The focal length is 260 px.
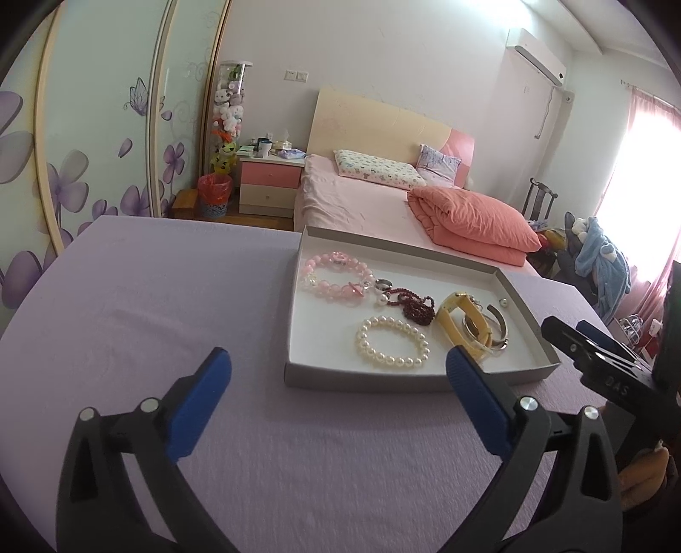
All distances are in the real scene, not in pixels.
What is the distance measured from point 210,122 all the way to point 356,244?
77.71 inches

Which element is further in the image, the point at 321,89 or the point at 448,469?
the point at 321,89

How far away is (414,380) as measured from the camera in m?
0.191

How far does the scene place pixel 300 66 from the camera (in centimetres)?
151.7

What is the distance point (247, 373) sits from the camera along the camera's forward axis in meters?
0.191

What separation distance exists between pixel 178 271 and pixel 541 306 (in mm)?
594

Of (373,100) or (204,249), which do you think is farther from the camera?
(373,100)

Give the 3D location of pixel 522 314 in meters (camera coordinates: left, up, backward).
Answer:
(-0.271, -0.056, -0.317)

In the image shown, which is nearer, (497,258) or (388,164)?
(497,258)

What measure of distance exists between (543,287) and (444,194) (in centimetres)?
88.2

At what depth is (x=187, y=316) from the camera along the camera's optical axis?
0.217 m

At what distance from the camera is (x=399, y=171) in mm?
1774

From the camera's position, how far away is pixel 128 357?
0.530ft

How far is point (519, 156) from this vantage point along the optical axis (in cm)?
215.5

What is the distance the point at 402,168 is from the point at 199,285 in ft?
6.341

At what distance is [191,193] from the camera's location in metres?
1.533

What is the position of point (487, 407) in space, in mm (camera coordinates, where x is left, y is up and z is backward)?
(-49, -44, -70)
